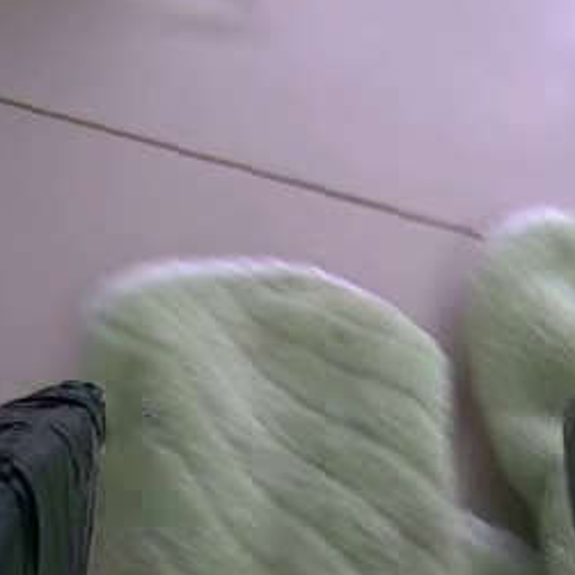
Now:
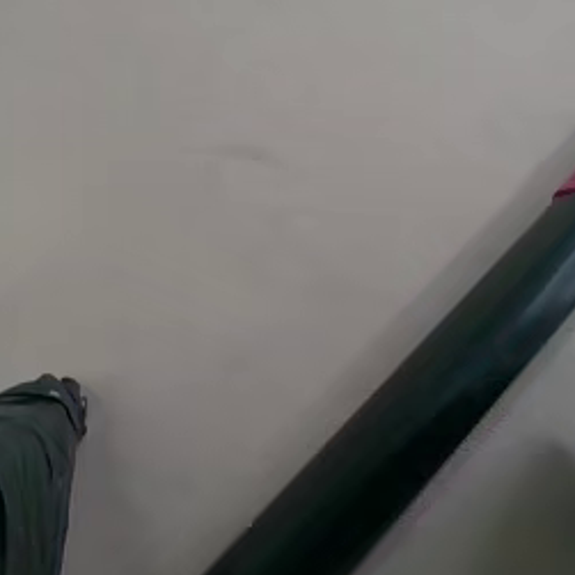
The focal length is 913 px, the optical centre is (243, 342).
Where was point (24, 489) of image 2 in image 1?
on the gripper
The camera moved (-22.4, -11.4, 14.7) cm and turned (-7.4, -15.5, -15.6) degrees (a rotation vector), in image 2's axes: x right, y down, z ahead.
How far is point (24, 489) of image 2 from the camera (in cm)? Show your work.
Same point in image 1: it moves with the camera, so can't triangulate
Depth by eye: about 8.1 cm
